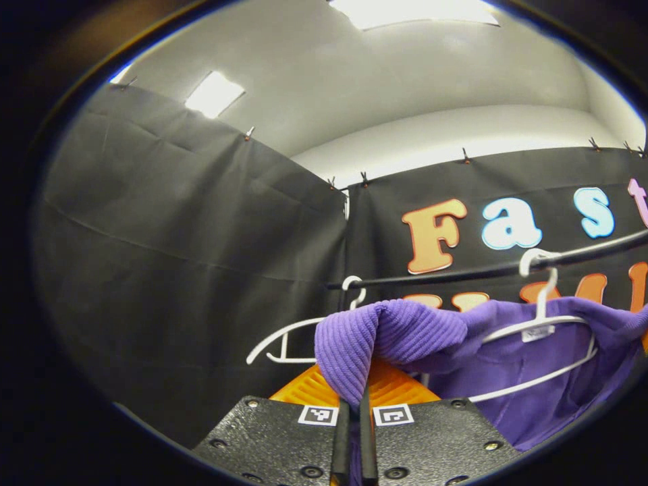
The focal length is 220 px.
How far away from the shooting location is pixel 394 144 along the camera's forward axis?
6.199 ft

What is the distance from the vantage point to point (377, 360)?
0.10 m

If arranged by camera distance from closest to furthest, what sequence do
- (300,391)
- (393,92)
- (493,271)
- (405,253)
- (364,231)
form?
(300,391), (493,271), (405,253), (364,231), (393,92)

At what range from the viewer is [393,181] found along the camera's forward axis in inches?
39.13

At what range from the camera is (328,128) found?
86.04 inches

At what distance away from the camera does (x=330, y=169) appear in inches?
90.56

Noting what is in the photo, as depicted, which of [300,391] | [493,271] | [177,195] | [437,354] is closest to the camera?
[300,391]

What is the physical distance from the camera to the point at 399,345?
9.5 cm

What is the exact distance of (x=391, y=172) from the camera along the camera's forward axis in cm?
103.8

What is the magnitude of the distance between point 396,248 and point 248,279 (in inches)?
22.76

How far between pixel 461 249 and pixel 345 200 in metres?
0.70

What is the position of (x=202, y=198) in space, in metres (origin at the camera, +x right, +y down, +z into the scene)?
(-0.407, -0.162, 0.619)

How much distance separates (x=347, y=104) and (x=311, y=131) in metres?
0.60

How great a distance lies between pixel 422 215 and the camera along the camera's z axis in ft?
2.67

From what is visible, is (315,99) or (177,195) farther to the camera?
(315,99)

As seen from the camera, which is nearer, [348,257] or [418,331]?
[418,331]

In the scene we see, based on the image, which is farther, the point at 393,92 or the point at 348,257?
the point at 393,92

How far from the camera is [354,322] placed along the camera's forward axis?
98 millimetres

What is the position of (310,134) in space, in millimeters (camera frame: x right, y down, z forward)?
(-216, -1472, 2304)

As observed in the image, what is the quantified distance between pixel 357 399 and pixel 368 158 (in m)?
2.27

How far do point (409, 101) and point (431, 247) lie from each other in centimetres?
195.3

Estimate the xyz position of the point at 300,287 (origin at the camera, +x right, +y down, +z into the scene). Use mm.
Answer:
(-90, 187, 783)

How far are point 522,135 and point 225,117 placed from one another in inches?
116.07
